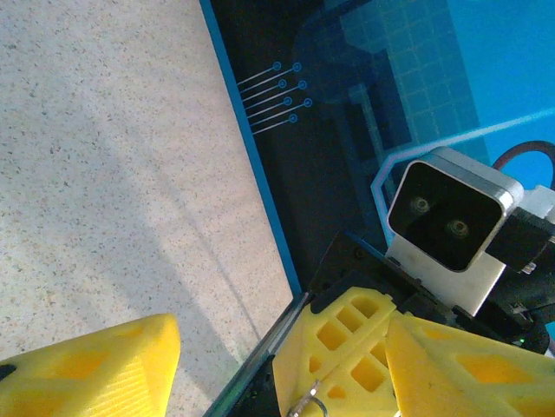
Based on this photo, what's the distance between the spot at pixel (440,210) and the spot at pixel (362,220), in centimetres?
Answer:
About 54.5 centimetres, straight-line.
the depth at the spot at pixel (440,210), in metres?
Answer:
Estimated at 0.147 metres.
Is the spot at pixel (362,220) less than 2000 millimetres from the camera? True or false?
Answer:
true
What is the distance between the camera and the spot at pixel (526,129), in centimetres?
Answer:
Close to 55.0 centimetres.
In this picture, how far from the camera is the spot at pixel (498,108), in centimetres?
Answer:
Roughly 56.1 centimetres from the viewpoint.
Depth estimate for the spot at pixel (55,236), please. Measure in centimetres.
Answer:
Looks like 29.1 centimetres.
